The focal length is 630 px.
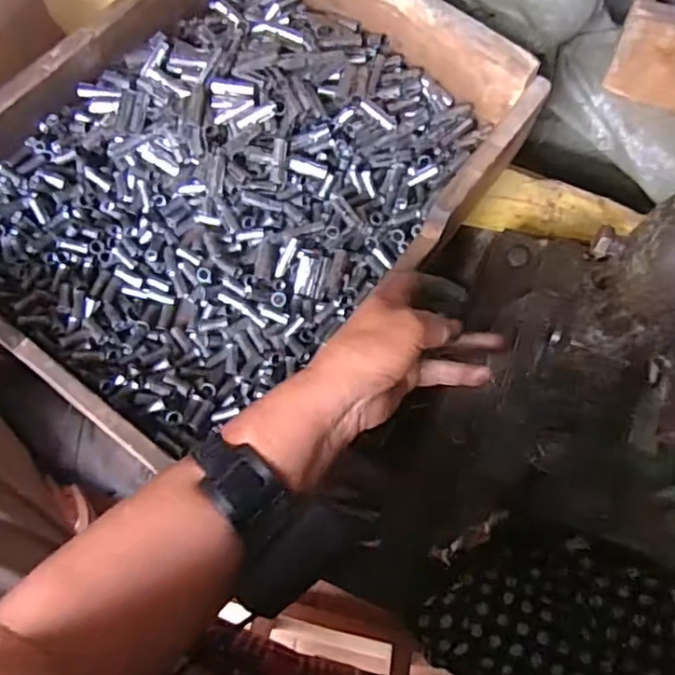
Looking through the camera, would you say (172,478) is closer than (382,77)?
Yes

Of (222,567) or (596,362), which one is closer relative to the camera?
(222,567)

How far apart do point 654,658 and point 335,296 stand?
0.355 meters

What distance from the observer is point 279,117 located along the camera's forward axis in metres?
0.549

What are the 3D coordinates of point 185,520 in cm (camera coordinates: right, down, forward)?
(-8.2, 9.8, 34.5)

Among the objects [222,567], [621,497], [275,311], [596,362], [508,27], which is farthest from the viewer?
[508,27]

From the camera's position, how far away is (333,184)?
56.9 cm

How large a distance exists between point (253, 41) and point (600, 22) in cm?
36.5

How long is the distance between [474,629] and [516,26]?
53.1 cm

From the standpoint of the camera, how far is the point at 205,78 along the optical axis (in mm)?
529

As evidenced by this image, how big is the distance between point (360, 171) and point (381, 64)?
0.098 meters

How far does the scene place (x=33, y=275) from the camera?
510 millimetres

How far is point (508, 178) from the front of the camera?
60.9 centimetres

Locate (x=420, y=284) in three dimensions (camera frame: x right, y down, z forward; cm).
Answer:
(6.1, -4.0, 47.2)

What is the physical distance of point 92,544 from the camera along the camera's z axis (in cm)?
32.7

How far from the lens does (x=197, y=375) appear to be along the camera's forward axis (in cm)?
51.1

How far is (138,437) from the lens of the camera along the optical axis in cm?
45.9

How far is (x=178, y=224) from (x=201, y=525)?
11.87 inches

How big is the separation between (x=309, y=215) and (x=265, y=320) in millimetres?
110

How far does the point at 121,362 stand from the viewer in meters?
0.503

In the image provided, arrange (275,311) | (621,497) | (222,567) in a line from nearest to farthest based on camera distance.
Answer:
(222,567), (621,497), (275,311)

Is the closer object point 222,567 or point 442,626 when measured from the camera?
point 222,567

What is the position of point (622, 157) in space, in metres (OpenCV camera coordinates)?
(0.294, -0.187, 0.654)
